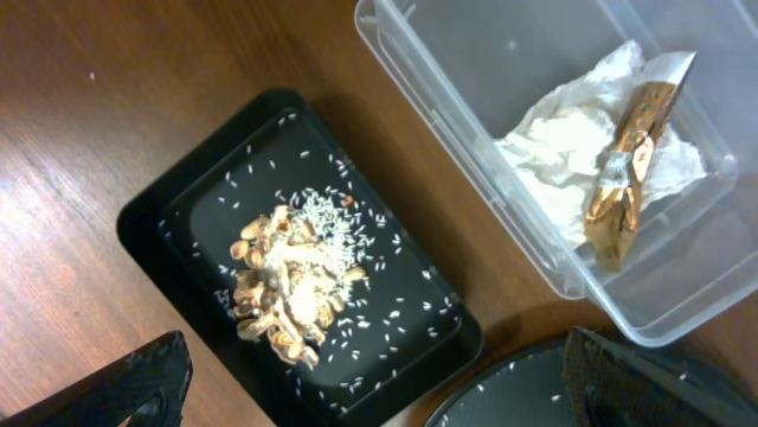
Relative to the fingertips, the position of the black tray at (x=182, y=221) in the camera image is higher.
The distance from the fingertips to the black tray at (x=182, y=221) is 299 millimetres.
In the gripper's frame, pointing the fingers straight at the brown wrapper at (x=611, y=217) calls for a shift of 184 millimetres right and 63 millimetres down.
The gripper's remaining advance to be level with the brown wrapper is 200 millimetres.
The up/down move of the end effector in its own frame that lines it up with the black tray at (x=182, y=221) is 82 millimetres down.
